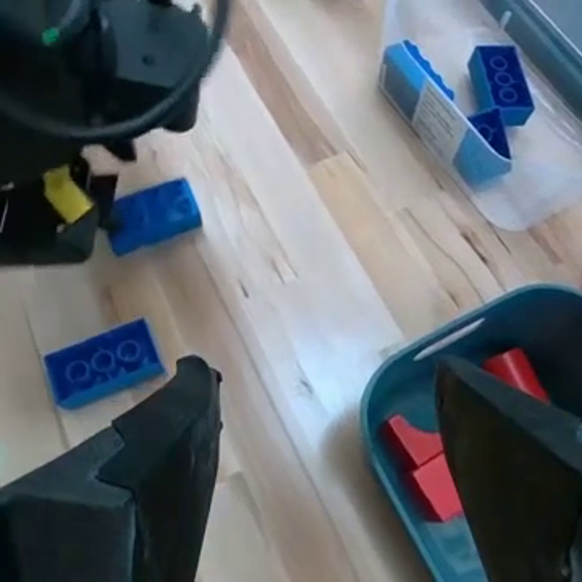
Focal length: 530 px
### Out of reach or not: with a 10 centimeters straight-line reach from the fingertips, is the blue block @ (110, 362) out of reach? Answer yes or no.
Yes.

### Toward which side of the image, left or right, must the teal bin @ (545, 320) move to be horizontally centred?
left

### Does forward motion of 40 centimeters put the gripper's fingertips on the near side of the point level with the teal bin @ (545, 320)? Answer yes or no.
No.

